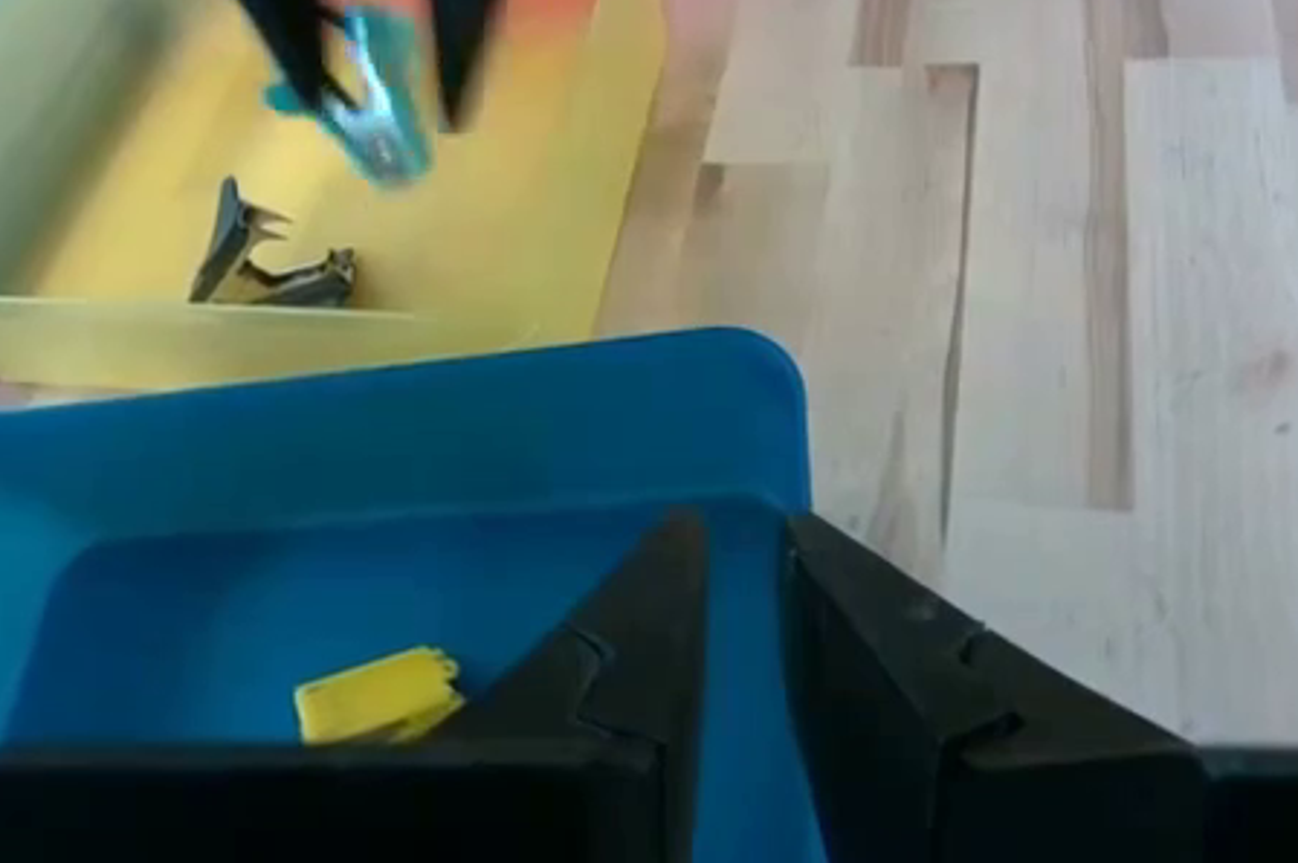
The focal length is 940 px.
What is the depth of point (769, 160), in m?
0.30
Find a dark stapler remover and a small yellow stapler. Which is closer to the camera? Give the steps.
Dark stapler remover: at (224, 244), depth: about 29.7 cm
Small yellow stapler: at (383, 696), depth: about 23.4 cm
Compare the depths: 23.4 < 29.7
Answer: small yellow stapler
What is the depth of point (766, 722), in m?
0.22
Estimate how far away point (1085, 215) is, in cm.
26.5
